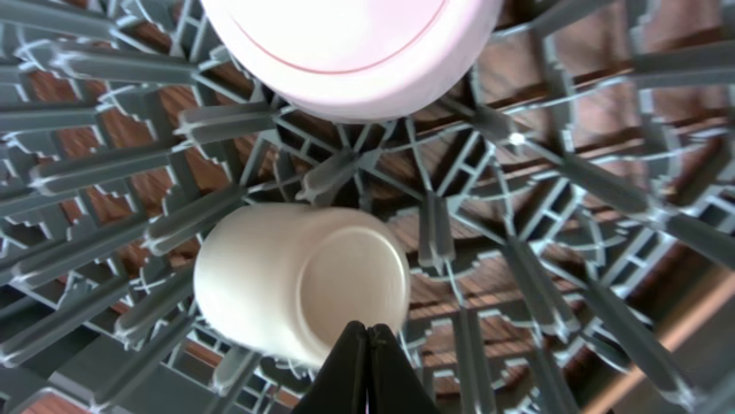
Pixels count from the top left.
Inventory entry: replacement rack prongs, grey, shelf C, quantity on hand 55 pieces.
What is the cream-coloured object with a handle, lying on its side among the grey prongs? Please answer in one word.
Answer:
Mug
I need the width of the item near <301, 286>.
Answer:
It measures about 2.5 inches.
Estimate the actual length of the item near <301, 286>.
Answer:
3.9 inches end to end.
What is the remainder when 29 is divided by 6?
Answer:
The remainder is 5.
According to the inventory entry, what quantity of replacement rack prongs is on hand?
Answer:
The quantity on hand is 55 pieces.
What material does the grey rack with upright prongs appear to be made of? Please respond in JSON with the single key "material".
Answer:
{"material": "plastic"}
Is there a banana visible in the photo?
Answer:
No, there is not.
